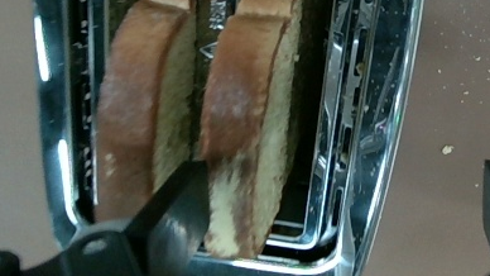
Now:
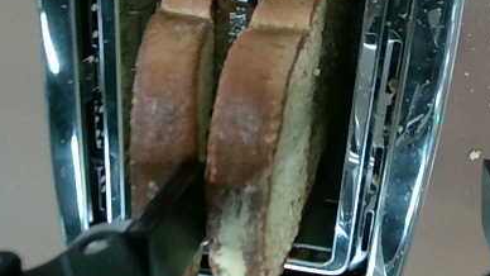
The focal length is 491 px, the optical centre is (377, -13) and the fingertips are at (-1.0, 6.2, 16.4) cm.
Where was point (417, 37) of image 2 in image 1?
[381, 23]
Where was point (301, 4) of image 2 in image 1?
out of view
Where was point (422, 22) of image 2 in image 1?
[385, 9]
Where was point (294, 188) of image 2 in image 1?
[276, 165]
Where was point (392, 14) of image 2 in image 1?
[358, 2]
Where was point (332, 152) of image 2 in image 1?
[306, 140]
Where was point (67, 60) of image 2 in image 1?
[58, 44]
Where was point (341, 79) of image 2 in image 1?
[316, 70]
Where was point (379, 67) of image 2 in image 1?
[347, 52]
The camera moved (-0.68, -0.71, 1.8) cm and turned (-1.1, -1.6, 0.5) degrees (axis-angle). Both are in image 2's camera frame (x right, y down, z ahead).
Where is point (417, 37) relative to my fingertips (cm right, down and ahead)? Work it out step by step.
In image 1: (381, 23)
Lens distortion: small
Corrected for the turn = (381, 23) rotated by (1.1, 1.6, -0.5) degrees = (395, 13)
Shift in y = 13 − 37 = -24 px
Pixels from centre = 13 − (-13) = 26 px
Depth = (focal length × move down − pixels from centre × move ahead) ÷ shift = (491 × (-0.71) − 26 × 1.8) ÷ (-24) = (-348.61 − 46.8) ÷ (-24) = -395.41 ÷ (-24) = 16.5 cm
Right of the camera = (x − centre x) × depth ÷ focal length = (417 − 377) × 16.5 ÷ 491 = 1.3 cm
Down from the camera = (y − centre y) × depth ÷ focal length = (37 − (-13)) × 16.5 ÷ 491 = 1.7 cm
From the fingertips = (right, down, depth) − fingertips = (1.3, 1.7, 16.5) − (-1.0, 6.2, 16.4) = (2.3, -4.5, 0.1) cm
Between the fingers? no
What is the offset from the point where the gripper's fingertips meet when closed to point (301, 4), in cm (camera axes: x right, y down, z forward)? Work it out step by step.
In image 1: out of view, so can't triangulate
Estimated depth ≈ 15.9 cm
Right of the camera = (x − centre x) × depth ÷ focal length = (301 − 377) × 15.9 ÷ 491 = -2.5 cm
Down from the camera = (y − centre y) × depth ÷ focal length = (4 − (-13)) × 15.9 ÷ 491 = 0.6 cm
From the fingertips = (right, down, depth) − fingertips = (-2.5, 0.6, 15.9) − (-1.0, 6.2, 16.4) = (-1.5, -5.6, -0.5) cm
Between the fingers? no
